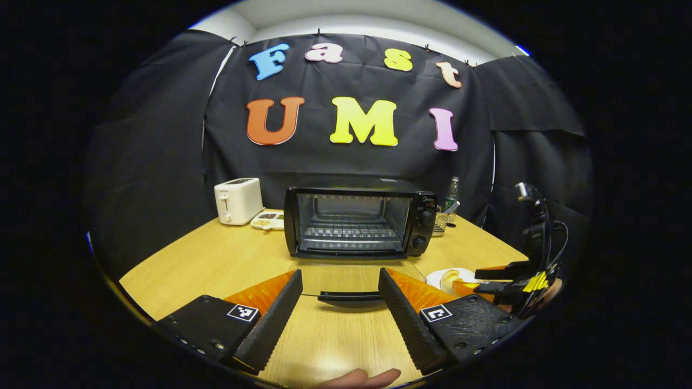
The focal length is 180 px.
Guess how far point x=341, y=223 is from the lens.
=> 512 millimetres
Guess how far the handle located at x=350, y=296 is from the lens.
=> 233 millimetres
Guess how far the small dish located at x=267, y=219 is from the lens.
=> 571 millimetres
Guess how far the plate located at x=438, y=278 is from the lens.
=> 310 millimetres
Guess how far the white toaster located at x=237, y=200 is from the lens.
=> 508 millimetres
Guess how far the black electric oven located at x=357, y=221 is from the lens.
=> 535 millimetres
